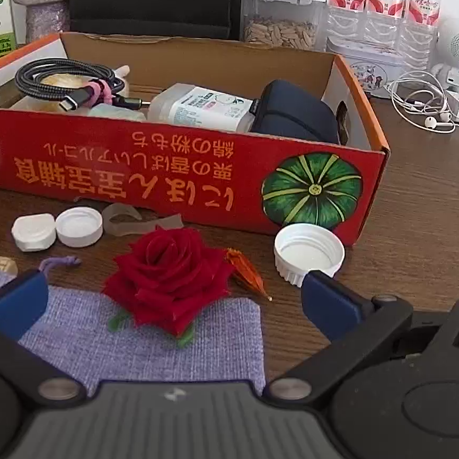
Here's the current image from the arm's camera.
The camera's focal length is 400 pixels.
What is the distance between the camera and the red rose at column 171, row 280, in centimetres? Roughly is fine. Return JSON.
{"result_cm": 17}
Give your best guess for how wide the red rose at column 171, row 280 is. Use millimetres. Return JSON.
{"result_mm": 47}
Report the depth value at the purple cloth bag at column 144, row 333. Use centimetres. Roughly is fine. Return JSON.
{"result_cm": 18}
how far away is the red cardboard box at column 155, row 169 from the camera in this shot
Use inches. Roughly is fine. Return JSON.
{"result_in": 9}
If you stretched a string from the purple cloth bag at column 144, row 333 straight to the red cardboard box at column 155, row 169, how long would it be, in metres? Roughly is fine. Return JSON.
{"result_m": 0.10}
